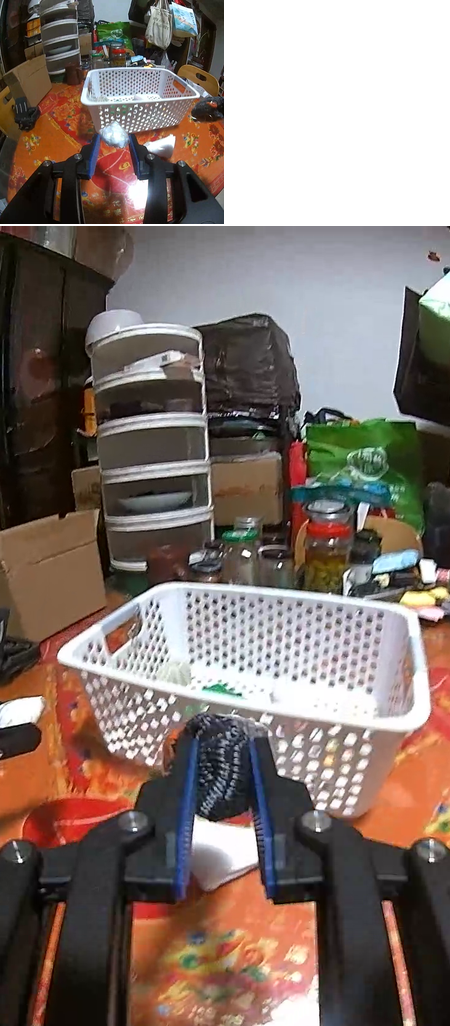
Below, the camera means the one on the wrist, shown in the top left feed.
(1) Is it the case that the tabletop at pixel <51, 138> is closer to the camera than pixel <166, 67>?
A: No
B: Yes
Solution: B: Yes
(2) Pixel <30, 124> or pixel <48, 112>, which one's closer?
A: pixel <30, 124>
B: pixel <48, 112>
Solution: A: pixel <30, 124>
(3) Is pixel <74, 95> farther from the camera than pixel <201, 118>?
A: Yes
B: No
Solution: A: Yes
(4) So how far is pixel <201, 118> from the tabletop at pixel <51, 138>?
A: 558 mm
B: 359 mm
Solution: B: 359 mm
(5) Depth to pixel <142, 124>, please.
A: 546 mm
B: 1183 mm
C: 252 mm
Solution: C: 252 mm
